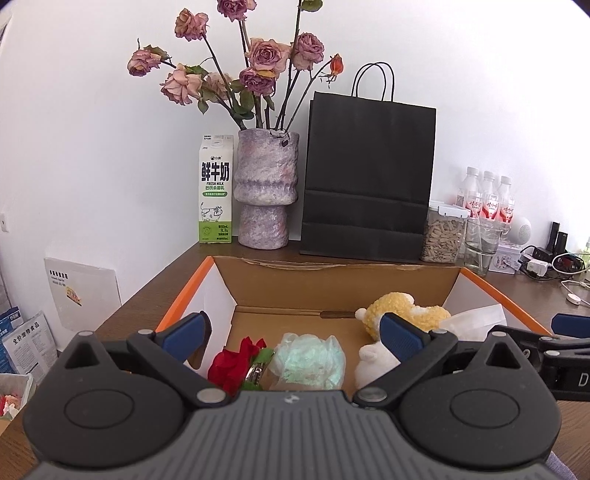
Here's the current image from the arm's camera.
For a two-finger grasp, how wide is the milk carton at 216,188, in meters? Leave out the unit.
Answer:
0.071
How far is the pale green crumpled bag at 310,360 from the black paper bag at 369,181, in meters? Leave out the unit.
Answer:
0.409
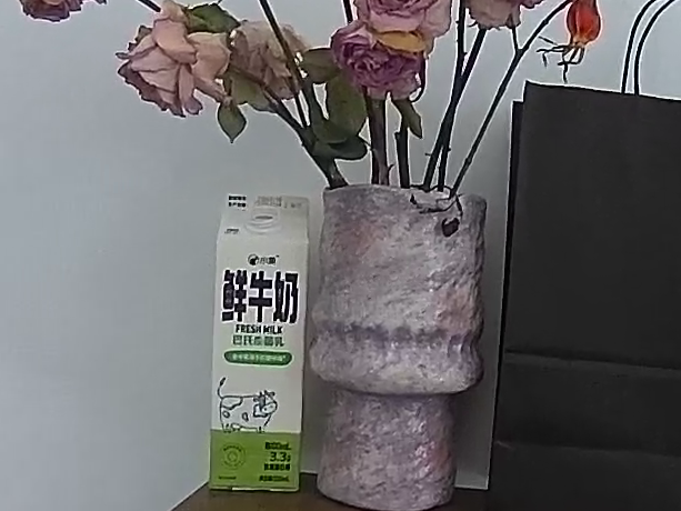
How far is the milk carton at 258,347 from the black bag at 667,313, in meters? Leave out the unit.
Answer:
0.308
